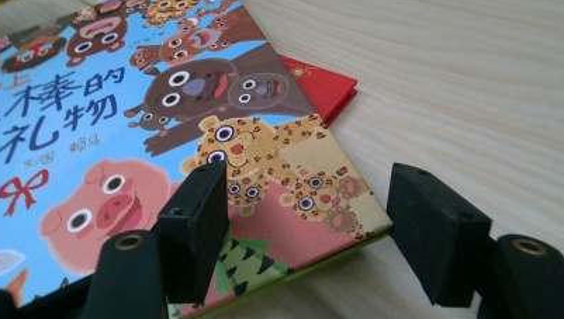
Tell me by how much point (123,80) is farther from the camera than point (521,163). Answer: Approx. 2.0 inches.
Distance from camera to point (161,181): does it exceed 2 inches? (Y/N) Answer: Y.
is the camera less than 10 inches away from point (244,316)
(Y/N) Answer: Y.
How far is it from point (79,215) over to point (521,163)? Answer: Approx. 7.1 inches.
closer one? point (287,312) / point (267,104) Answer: Point (287,312).
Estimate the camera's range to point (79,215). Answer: Approx. 4.5 inches.
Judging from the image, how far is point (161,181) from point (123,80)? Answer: Approx. 3.8 inches.
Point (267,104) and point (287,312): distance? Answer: Approx. 3.6 inches.
